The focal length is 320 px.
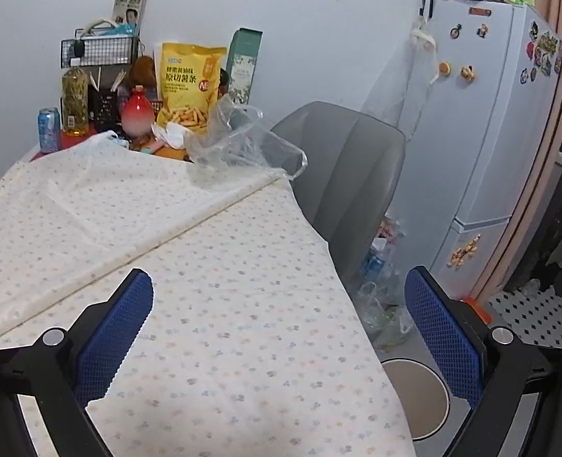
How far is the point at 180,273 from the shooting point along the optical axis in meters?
0.440

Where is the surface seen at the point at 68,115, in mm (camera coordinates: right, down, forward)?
(-632, -310, 741)

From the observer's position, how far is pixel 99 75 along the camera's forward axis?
31.36 inches

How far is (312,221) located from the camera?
1.025 metres

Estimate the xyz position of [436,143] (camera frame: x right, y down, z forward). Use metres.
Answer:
(0.632, -0.323, 1.139)

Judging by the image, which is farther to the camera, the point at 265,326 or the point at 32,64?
the point at 32,64

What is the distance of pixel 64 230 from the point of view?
443mm

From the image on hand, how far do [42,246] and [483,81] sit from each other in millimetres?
1316

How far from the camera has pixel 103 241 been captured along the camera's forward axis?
0.448 metres

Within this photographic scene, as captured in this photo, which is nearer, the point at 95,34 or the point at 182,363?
the point at 182,363

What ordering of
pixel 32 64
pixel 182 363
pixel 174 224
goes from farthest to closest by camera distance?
pixel 32 64 → pixel 174 224 → pixel 182 363

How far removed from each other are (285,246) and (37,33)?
115.3cm

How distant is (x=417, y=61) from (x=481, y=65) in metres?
0.339

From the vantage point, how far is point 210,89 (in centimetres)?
85.8

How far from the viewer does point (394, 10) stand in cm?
104.8

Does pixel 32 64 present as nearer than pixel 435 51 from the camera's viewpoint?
Yes

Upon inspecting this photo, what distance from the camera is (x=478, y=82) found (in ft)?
2.927

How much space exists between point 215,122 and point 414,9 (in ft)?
3.684

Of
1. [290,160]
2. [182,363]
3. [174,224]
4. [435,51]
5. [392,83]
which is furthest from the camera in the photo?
[392,83]

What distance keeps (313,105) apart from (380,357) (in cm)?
103.3

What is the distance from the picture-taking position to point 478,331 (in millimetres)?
74

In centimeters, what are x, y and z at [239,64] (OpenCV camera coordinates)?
(-14.4, -55.5, 97.6)

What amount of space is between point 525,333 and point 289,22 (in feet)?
6.556
